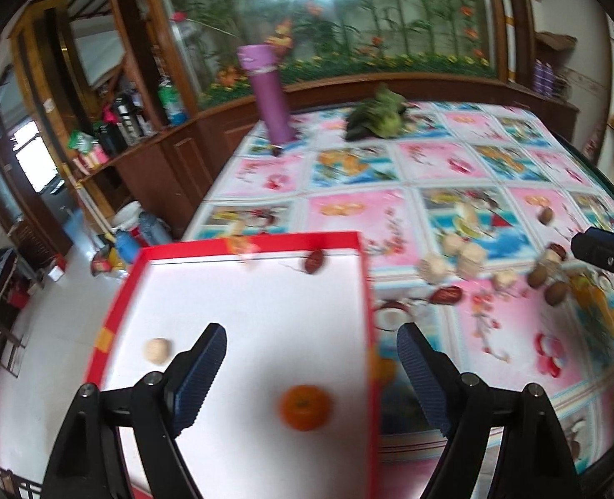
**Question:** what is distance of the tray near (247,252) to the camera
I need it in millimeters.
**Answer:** 258 mm

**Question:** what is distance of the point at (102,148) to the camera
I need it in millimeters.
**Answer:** 1098 mm

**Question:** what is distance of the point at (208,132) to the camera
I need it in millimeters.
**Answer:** 1266 mm

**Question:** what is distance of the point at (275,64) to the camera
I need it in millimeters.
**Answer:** 390 mm

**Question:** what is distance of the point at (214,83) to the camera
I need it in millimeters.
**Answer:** 1128 mm

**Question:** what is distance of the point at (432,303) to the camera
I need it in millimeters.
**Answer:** 196 mm

